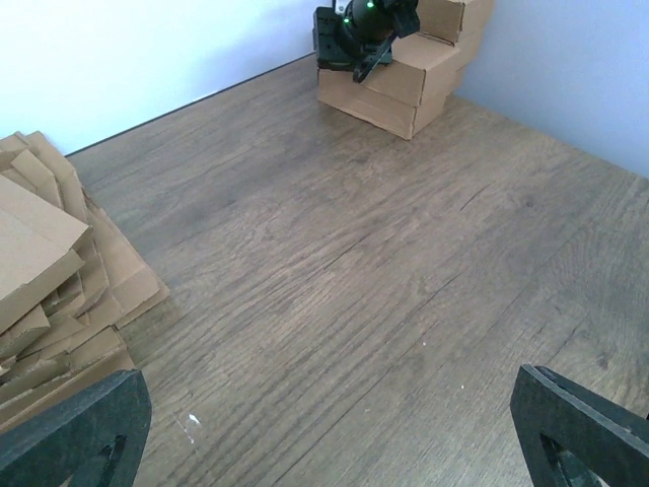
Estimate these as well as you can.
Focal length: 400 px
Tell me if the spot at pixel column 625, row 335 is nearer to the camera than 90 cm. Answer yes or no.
yes
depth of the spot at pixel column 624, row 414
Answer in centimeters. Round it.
about 7 cm
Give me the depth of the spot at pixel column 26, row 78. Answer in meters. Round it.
about 0.51 m
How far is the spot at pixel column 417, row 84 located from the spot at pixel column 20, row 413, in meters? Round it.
about 0.54 m
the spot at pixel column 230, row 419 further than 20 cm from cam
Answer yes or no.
yes
